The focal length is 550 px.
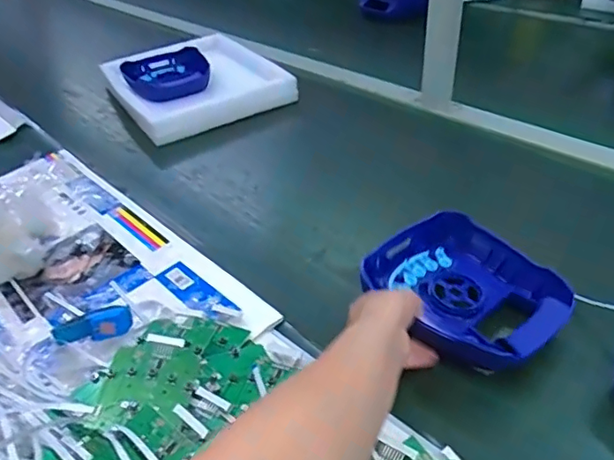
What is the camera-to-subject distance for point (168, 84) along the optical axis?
43.30 inches

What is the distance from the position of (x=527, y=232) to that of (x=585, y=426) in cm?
37.8

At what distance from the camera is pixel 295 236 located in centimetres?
71.1

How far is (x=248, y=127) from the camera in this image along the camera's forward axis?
1.000 m

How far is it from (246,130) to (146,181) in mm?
220

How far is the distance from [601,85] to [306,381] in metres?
1.283

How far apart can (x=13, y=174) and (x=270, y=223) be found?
46.0 centimetres

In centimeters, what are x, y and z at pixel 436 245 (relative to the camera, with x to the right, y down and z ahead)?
(14.6, 1.8, 63.3)

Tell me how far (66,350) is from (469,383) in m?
0.399

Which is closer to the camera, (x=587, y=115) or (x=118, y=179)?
(x=118, y=179)

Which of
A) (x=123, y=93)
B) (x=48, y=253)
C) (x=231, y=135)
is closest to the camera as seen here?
(x=48, y=253)

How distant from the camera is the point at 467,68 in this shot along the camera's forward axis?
143.9 cm

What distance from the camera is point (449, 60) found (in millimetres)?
937

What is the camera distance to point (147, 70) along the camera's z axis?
3.725 ft

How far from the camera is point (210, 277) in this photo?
633 mm

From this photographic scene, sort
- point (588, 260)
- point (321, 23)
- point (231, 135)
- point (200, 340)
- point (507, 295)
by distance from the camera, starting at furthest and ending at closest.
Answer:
point (321, 23), point (231, 135), point (588, 260), point (507, 295), point (200, 340)

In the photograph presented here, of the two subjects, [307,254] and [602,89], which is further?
[602,89]

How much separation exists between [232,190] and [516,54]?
3.451ft

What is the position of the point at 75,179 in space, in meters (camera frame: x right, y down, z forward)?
(-0.363, -0.080, 0.838)

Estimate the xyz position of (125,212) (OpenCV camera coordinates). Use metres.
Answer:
(-0.257, -0.024, 0.761)

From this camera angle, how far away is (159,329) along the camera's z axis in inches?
20.78

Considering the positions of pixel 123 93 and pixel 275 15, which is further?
pixel 275 15

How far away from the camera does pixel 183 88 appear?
1.076m
